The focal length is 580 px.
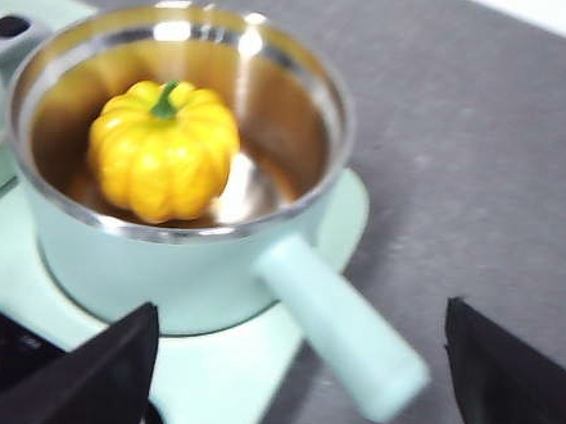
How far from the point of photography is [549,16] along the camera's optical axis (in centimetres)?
62.8

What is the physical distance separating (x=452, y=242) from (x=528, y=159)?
0.13 meters

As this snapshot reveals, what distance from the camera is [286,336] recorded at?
29.8 cm

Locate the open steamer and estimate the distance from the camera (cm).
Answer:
[175, 260], 23.8 cm

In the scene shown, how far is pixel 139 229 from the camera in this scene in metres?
0.23

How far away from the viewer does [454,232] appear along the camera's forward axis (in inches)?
16.97

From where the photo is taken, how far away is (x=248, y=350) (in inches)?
11.44

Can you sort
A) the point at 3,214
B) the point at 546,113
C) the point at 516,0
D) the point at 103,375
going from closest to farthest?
the point at 103,375 → the point at 3,214 → the point at 546,113 → the point at 516,0

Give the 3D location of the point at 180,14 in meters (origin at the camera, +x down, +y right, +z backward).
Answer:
(-0.109, -0.057, -0.317)

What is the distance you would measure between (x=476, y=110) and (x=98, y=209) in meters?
0.36

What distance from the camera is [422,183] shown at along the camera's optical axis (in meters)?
0.46

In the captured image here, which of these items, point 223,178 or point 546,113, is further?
point 546,113

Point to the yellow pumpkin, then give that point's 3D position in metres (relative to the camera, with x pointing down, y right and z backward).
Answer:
(162, 149), at (-0.033, -0.062, -0.299)

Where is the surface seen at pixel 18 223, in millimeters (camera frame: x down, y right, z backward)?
(6, -141, -317)

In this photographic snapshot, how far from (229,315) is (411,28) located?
16.83 inches

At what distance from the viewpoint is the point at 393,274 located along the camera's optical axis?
0.40 metres

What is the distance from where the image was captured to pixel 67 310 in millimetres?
291

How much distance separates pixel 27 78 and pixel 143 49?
0.237 ft

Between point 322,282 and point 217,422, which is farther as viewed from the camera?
point 217,422
